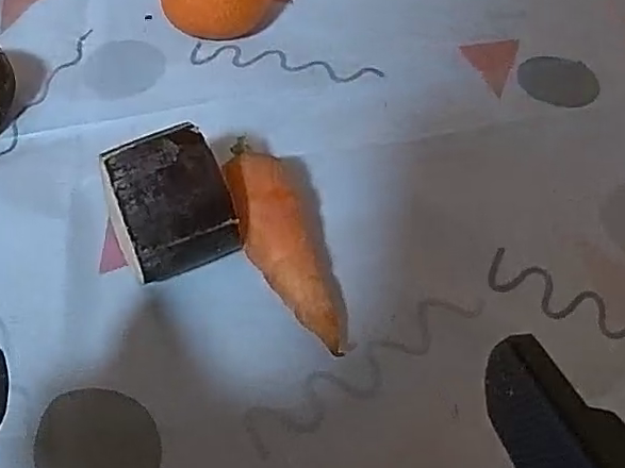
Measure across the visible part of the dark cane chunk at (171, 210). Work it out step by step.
Physical size ≈ 3.6 cm
Opposite edges: (144, 136), (194, 269)
Size in the image = sqrt((194 - 144)^2 + (269 - 136)^2) = 142 px
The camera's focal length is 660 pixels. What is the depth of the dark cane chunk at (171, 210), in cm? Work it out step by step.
Depth = focal length * physical size / size in the image = 660 * 3.6 / 142 = 16.7 cm
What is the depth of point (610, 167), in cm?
18.7
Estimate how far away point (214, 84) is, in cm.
22.4
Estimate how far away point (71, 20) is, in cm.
25.4
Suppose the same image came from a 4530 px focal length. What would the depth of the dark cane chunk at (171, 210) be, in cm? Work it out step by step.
Depth = focal length * physical size / size in the image = 4530 * 3.6 / 142 = 114.8 cm
